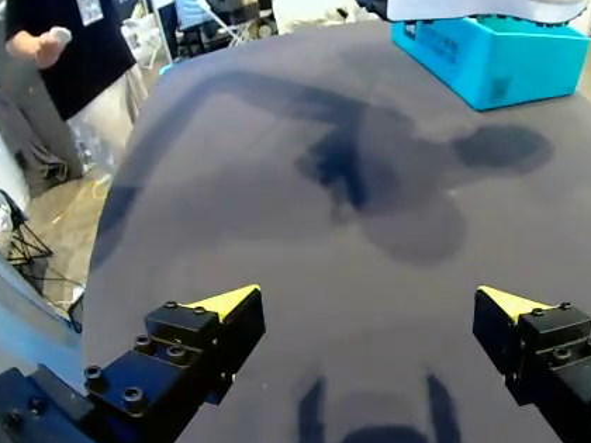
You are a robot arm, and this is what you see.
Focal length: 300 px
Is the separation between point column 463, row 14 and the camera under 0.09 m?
nope
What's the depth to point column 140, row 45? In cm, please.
340.8 cm
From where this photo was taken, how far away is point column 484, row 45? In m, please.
0.306 m
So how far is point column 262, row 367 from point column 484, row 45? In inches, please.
19.3 in
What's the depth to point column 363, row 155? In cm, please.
37.3 cm
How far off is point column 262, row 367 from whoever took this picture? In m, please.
0.244 m
